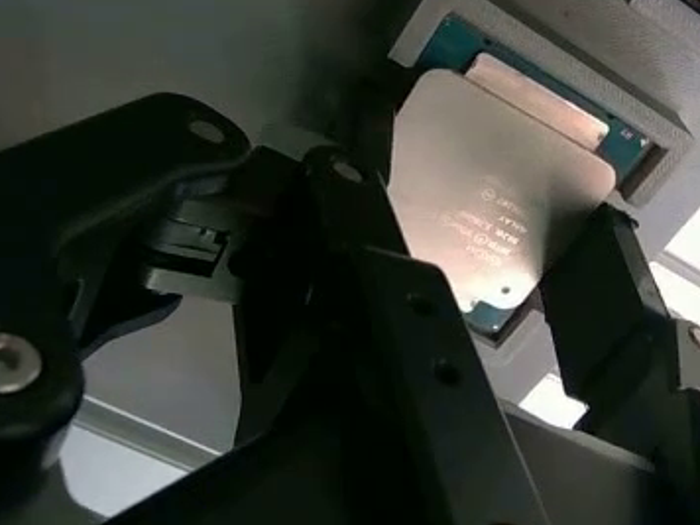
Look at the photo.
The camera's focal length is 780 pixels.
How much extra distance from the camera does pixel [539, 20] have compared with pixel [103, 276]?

4.1 cm

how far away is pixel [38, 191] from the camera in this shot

8.5 cm

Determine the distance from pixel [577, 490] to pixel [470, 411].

1.6 cm

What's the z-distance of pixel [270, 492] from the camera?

7.0 cm

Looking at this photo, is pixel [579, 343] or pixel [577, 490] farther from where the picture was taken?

pixel [579, 343]

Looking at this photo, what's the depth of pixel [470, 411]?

7.5 cm

